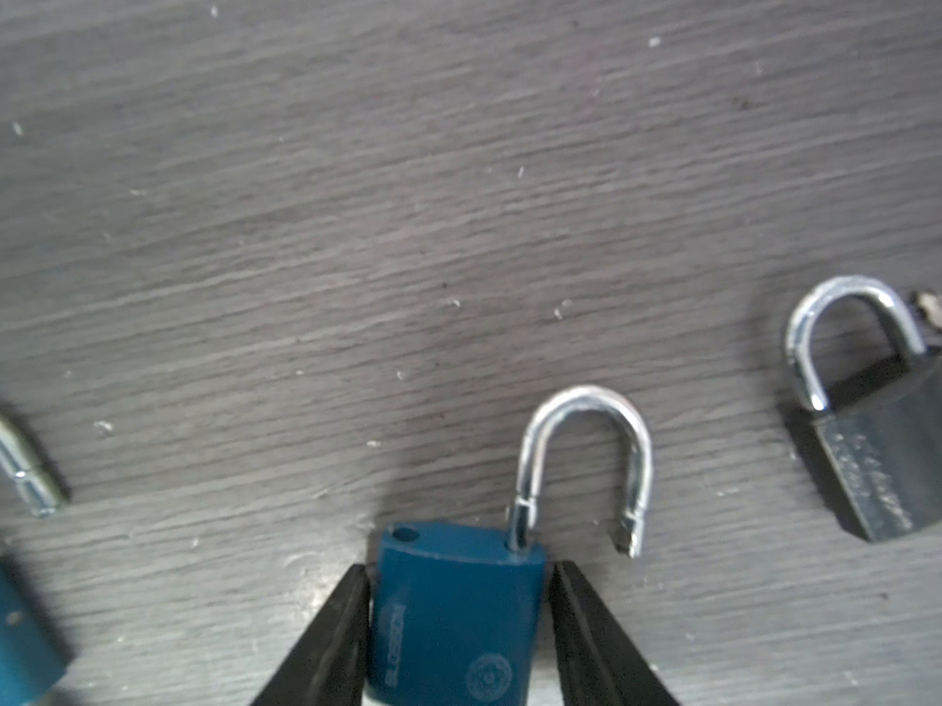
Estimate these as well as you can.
Tallying items from right to left across the image, does the blue padlock at (x=453, y=616) get tallied before the black padlock at (x=904, y=465)?
=> No
After releasing the black padlock at (x=904, y=465), which way in the camera image should the wrist move to get to the blue padlock at (x=453, y=616), left or right?
=> Left
With a dark bar growing down from the image's top, would the black padlock at (x=904, y=465) stay uncovered longer than the blue padlock at (x=453, y=616)?
=> No
Treated as a south-up map, would the blue padlock at (x=453, y=616) lie to the north of the black padlock at (x=904, y=465)?
=> Yes
